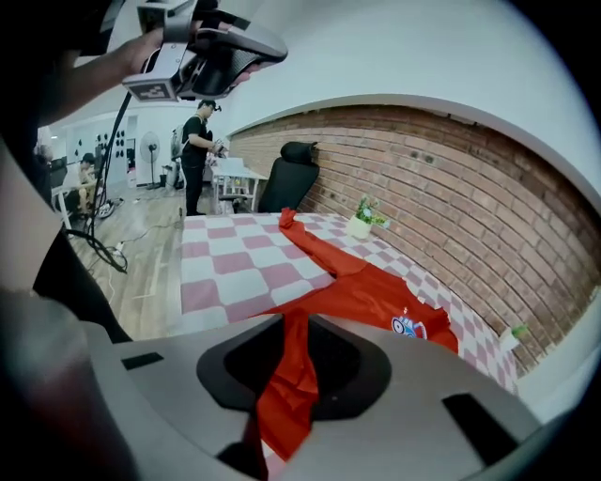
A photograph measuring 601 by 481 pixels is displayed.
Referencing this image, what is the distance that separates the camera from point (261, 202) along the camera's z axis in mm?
1219

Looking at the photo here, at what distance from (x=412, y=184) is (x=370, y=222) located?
28.9 centimetres

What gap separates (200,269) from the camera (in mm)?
254

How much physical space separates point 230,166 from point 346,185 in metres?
1.616

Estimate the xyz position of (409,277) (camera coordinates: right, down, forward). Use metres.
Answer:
(0.405, 0.116, 0.426)

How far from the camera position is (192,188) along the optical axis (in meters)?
1.314

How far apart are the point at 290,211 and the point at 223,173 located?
127.7 centimetres

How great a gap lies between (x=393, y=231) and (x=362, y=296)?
0.508 m

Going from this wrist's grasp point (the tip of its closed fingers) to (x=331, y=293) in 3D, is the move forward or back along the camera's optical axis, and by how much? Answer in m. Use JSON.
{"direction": "forward", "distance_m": 0.167}

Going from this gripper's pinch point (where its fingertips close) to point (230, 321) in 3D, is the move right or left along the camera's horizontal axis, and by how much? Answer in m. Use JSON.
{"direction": "left", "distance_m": 0.094}

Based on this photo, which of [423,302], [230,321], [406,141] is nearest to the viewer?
[230,321]

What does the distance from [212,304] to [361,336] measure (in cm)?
22.3

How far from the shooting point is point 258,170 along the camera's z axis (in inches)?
70.11

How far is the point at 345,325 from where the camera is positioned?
0.087 metres

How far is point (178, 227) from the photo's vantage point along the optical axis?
5.043 feet

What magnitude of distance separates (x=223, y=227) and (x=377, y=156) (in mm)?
795

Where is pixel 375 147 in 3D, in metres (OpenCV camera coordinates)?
(0.415, -0.519, 0.614)

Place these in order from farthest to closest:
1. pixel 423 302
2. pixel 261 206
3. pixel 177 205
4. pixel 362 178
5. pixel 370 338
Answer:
1. pixel 177 205
2. pixel 261 206
3. pixel 362 178
4. pixel 423 302
5. pixel 370 338

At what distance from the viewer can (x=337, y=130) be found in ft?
2.514

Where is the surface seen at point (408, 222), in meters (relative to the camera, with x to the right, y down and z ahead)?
(0.517, -0.108, 0.560)

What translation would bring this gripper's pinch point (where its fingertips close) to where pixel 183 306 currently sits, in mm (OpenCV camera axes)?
(-175, 45, 74)

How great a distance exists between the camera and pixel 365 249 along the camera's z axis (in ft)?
1.725

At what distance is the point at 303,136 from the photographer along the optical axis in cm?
102.2

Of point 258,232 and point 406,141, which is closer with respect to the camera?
point 258,232

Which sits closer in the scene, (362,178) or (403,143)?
(403,143)

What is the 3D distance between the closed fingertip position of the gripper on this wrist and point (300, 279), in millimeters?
202
